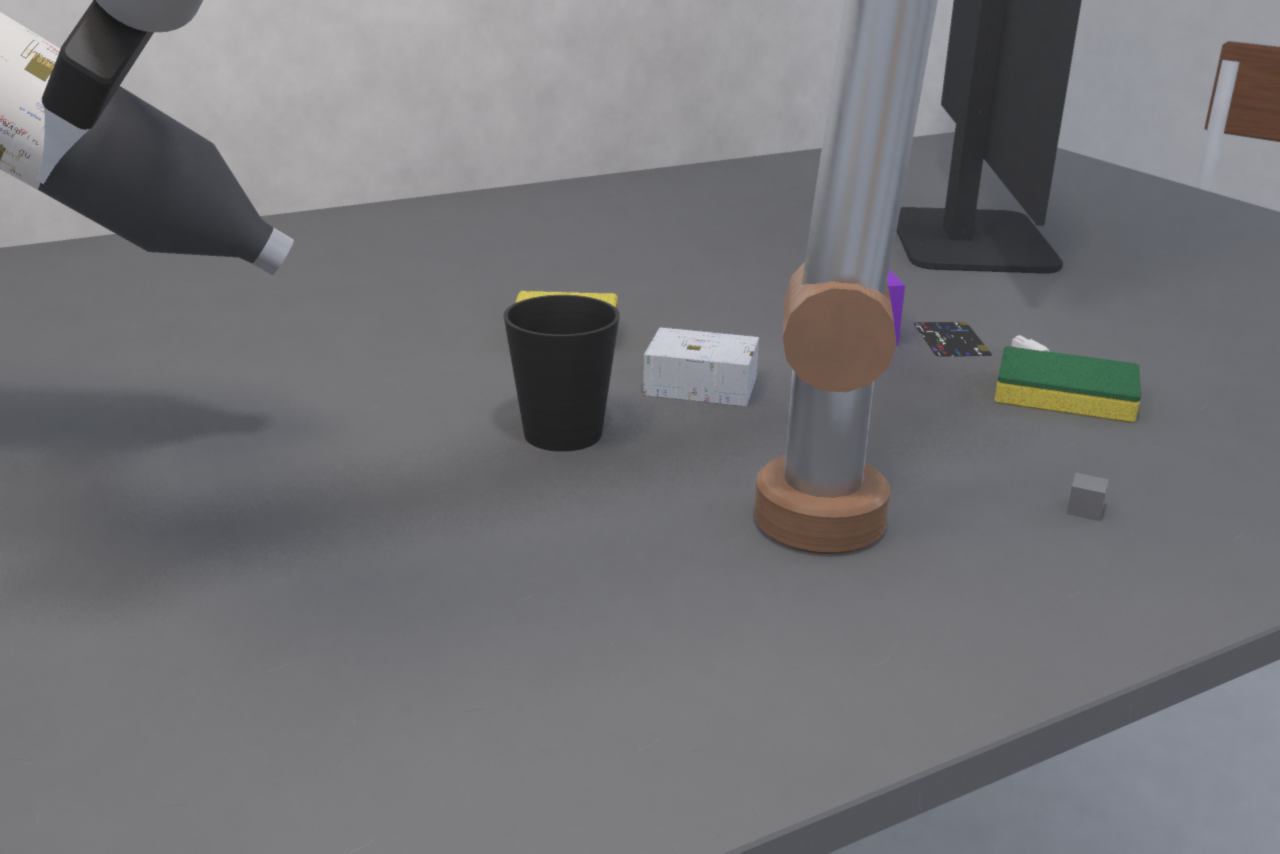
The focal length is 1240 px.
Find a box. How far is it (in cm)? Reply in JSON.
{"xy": [701, 366], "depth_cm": 103.8}
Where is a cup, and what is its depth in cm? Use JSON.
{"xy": [562, 367], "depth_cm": 92.4}
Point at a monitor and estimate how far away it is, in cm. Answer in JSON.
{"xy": [1000, 133], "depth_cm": 133.2}
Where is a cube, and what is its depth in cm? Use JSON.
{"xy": [1087, 496], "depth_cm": 87.9}
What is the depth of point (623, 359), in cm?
113.3
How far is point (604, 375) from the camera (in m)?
0.949
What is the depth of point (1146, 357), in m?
1.159
